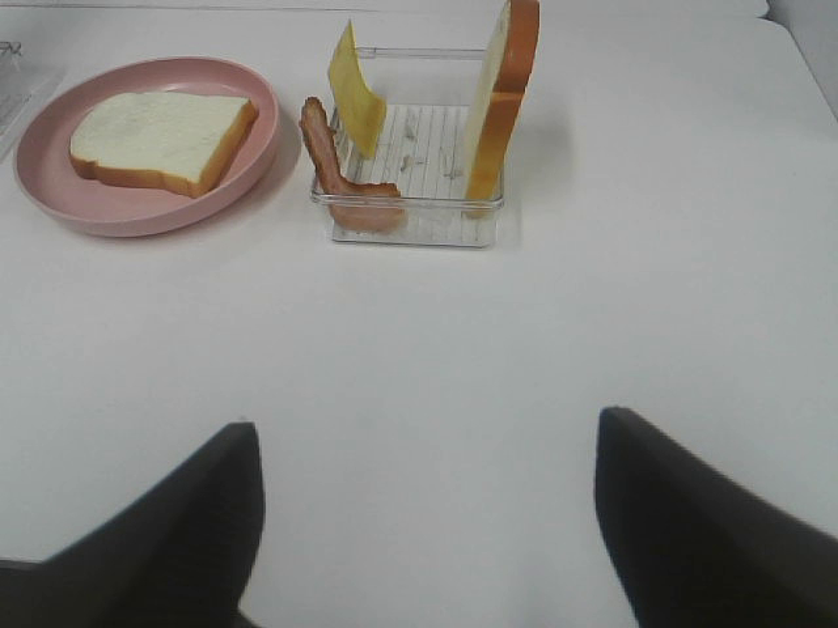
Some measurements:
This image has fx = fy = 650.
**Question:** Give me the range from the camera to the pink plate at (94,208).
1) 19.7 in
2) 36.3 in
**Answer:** 1

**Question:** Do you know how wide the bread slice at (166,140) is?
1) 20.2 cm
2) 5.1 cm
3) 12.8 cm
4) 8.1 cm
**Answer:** 3

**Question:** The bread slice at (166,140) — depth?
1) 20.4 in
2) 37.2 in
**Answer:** 1

